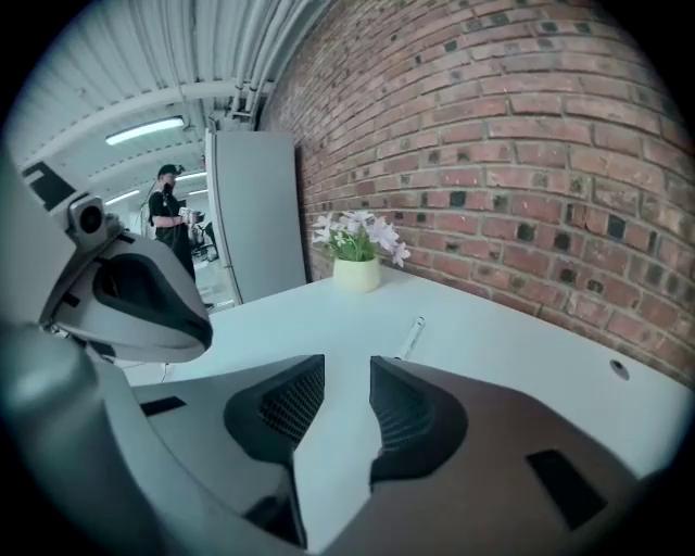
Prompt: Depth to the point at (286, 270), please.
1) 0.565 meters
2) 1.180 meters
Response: 2)

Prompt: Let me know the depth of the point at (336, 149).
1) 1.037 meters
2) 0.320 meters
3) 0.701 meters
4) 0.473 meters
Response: 3)

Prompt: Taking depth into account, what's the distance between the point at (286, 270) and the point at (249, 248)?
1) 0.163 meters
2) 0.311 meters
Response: 2)

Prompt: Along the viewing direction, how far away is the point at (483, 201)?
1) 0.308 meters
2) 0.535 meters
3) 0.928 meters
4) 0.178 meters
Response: 1)

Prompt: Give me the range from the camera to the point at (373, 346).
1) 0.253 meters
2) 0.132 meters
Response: 1)

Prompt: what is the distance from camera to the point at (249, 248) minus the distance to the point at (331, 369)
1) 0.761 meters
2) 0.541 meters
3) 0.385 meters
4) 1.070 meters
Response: 1)

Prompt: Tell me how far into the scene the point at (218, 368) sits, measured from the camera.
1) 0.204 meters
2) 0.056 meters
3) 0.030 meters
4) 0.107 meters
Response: 1)

